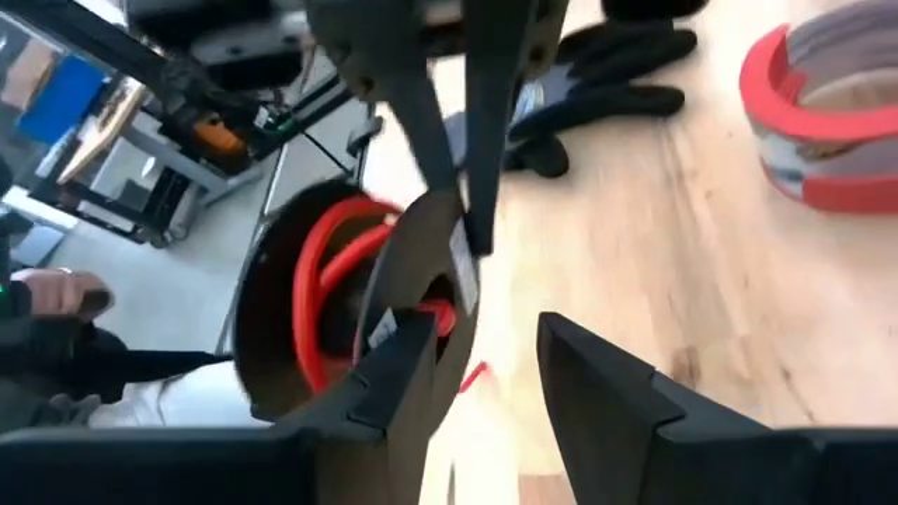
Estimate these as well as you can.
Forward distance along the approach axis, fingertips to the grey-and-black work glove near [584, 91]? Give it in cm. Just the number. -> 25.4
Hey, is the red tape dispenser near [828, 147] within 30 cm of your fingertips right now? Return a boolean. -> true
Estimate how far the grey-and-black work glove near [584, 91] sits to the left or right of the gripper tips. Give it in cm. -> 8.9 to the right
